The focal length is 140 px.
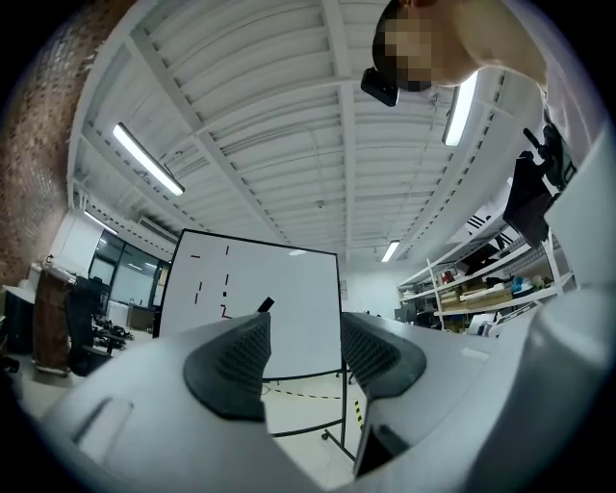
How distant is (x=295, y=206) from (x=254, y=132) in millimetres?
1398

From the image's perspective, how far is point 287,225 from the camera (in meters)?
3.129

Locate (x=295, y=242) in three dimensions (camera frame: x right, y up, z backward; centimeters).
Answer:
(-33.8, 7.0, -386.3)

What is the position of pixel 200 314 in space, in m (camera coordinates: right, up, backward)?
(-0.629, -0.411, -0.695)

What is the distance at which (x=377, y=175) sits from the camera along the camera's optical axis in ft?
6.214

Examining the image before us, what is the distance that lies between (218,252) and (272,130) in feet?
4.619

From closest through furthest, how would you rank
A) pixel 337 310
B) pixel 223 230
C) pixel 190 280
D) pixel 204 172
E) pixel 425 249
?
1. pixel 190 280
2. pixel 337 310
3. pixel 204 172
4. pixel 223 230
5. pixel 425 249

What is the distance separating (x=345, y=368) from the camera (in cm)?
83.9

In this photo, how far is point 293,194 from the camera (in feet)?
7.510

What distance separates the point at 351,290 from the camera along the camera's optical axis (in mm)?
4193

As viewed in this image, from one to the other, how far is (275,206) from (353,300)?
3404mm

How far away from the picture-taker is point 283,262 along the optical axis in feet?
3.383

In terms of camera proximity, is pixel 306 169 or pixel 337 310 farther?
pixel 306 169

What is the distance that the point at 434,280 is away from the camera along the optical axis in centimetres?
211.1

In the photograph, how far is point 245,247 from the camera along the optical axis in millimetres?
971

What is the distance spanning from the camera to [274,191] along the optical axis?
7.205 feet

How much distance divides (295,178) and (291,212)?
2.671ft

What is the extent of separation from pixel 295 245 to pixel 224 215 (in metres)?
2.002

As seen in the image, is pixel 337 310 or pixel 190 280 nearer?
pixel 190 280

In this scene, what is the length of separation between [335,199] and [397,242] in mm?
1644

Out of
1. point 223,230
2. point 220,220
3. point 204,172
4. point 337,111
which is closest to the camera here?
point 337,111

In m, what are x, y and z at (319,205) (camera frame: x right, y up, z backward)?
(0.201, 0.690, -2.499)

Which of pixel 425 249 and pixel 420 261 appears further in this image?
pixel 420 261
